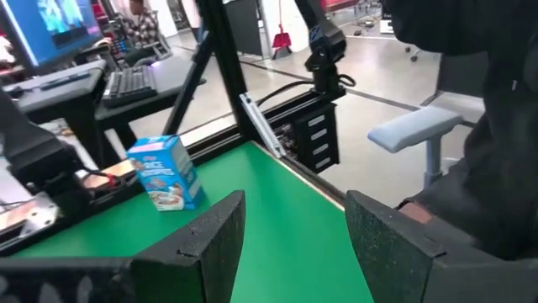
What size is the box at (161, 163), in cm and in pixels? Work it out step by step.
Physical size ~ 12.9 cm
Opposite edges: (149, 137), (184, 209)
Size in pixels = sqrt((184 - 149)**2 + (209 - 137)**2) = 80 px
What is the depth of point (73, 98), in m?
0.783
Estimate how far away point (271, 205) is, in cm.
42.1
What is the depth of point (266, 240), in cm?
36.6
